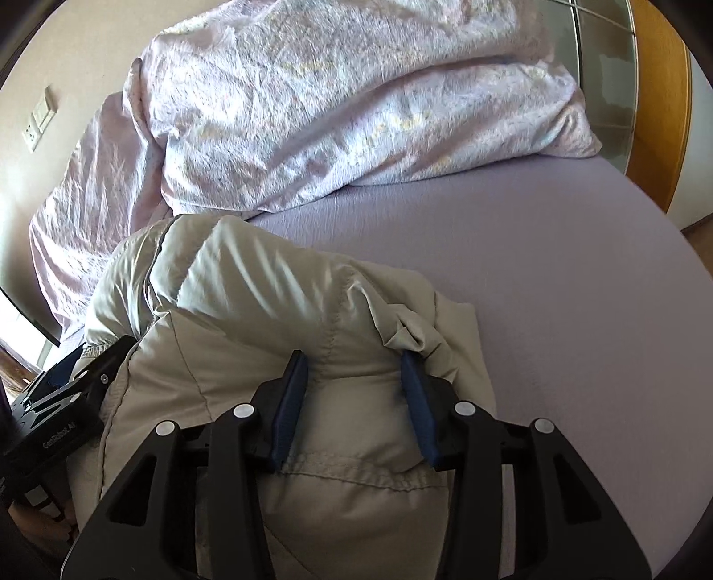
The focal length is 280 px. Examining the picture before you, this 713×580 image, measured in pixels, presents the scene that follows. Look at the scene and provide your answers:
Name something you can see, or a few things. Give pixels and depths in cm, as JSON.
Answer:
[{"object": "lilac bed", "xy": [556, 267], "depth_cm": 17.2}]

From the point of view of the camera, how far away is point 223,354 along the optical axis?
114 mm

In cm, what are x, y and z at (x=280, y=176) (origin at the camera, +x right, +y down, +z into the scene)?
(-8.7, -13.6, 29.3)

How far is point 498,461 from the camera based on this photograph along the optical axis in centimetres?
5.5

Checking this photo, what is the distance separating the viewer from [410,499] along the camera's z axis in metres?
0.08

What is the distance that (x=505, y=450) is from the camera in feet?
0.21

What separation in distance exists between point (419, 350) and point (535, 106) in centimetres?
31.0

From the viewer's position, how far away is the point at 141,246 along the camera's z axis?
0.14 m

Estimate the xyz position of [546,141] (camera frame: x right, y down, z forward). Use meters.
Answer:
(0.218, -0.175, 0.226)

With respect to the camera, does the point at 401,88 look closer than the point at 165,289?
No

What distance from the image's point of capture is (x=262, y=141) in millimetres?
254

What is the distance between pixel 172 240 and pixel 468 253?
0.684 feet

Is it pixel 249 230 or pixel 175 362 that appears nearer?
pixel 175 362

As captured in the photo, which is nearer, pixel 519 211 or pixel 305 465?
pixel 305 465

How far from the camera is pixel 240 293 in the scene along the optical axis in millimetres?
117

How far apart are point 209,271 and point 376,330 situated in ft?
0.27

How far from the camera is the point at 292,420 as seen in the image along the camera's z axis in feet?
0.29

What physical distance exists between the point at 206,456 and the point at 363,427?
0.06 m
